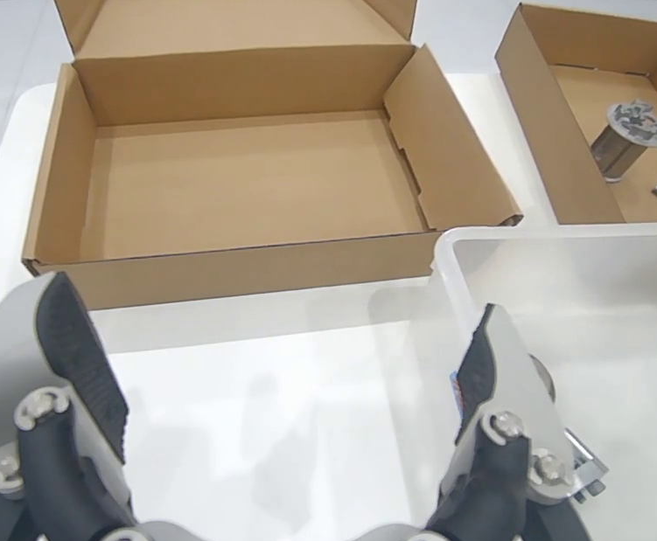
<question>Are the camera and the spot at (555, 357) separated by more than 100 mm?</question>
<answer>yep</answer>
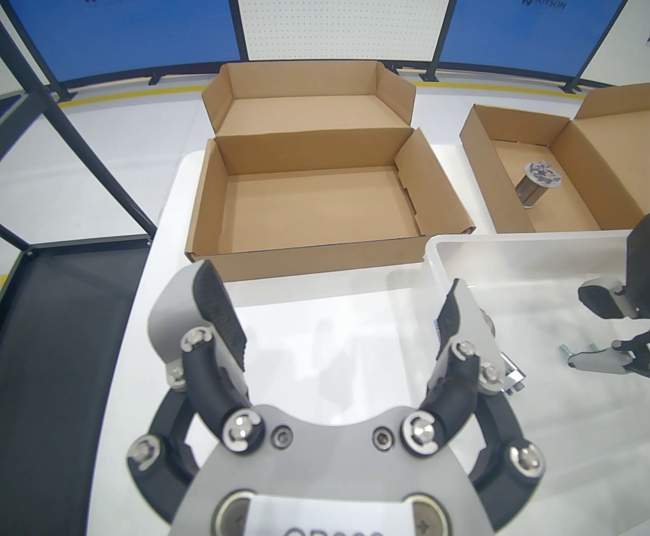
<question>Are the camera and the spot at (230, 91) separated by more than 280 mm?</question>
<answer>yep</answer>
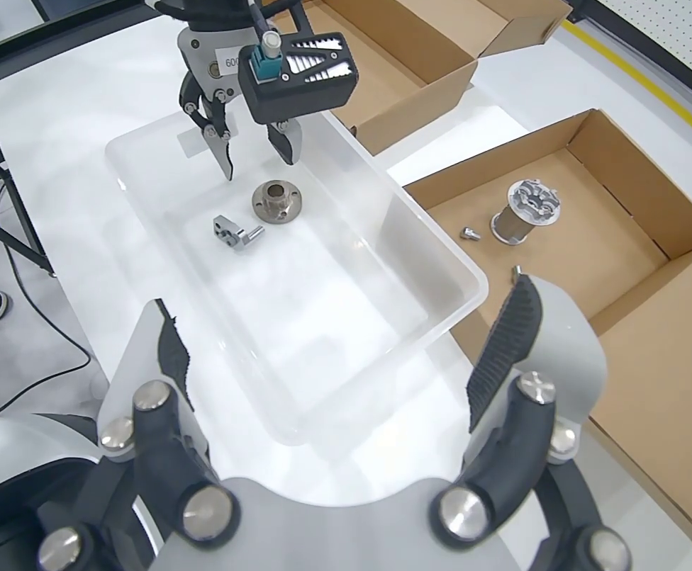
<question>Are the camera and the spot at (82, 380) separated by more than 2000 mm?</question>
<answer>nope</answer>
